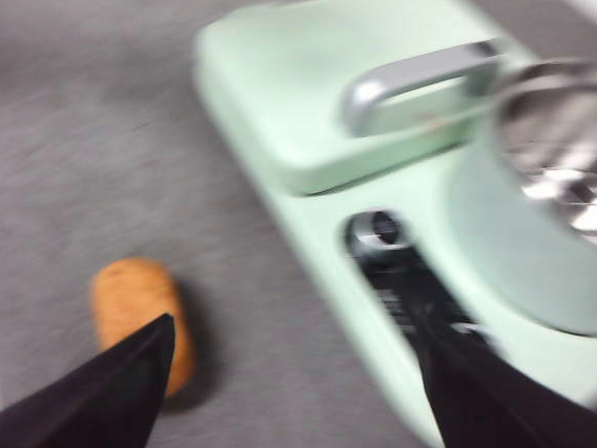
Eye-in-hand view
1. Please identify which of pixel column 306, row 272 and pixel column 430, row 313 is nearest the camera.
Pixel column 430, row 313 is closer to the camera.
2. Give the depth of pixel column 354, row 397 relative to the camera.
0.305 m from the camera.
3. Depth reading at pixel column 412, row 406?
Close to 0.255 m.
